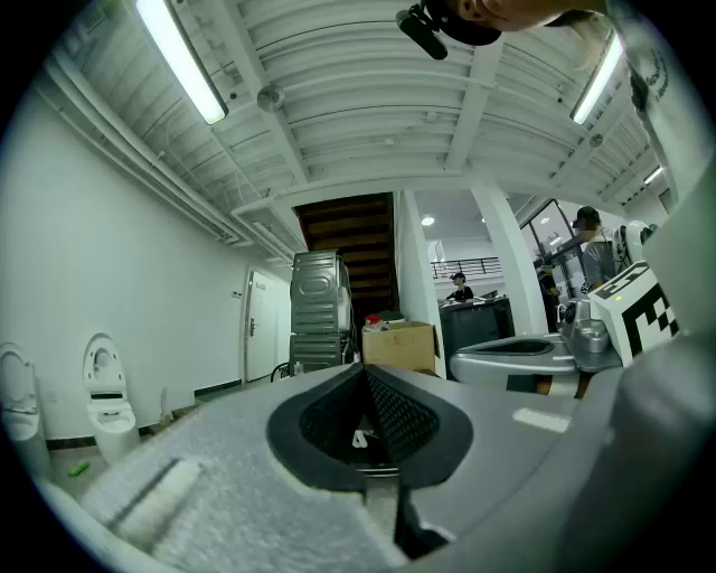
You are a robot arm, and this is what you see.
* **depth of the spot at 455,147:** 1.31 m
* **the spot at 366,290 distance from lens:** 3.06 m
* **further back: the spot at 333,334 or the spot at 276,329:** the spot at 276,329
